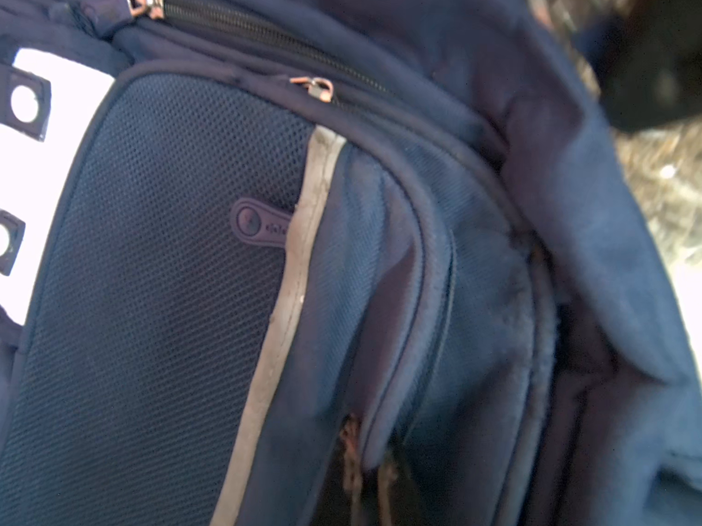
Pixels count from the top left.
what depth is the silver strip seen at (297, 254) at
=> About 9.9 centimeters
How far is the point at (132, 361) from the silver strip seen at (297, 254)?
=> About 8.1 centimeters
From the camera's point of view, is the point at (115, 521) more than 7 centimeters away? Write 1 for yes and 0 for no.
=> 1
